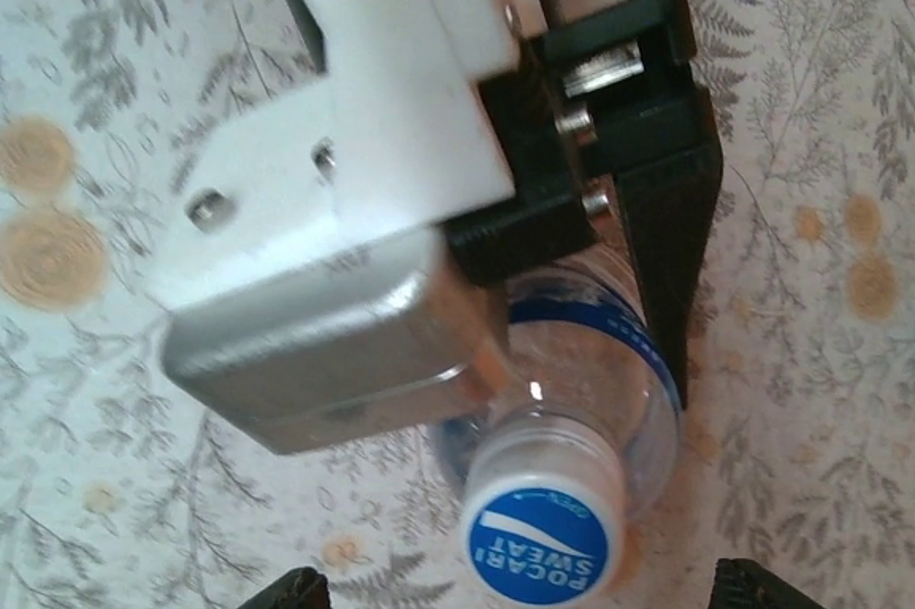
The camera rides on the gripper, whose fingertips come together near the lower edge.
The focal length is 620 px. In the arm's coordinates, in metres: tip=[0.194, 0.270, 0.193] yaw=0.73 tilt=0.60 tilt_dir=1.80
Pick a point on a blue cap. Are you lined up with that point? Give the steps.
Blue cap: at (543, 547)
Going straight down, the gripper lands at: (496, 571)
Gap right in the image ~ 0.007 m
Gap up in the image ~ 0.005 m
Image right, in the arm's axes = (cos(yaw), sin(yaw)) = (cos(0.73), sin(0.73)) = (0.745, 0.667)
Image up, in the arm's axes = (-sin(yaw), cos(yaw)) = (-0.667, 0.745)
Move = gap right * image right + gap up * image up = 0.007 * (0.745, 0.667) + 0.005 * (-0.667, 0.745) = (0.002, 0.008) m
New position = tip + move = (0.194, 0.270) + (0.002, 0.008) = (0.196, 0.278) m
Distance to move = sqrt(0.002**2 + 0.008**2) = 0.008 m
Lined up (within 0.02 m)? 0.008 < 0.02, so yes
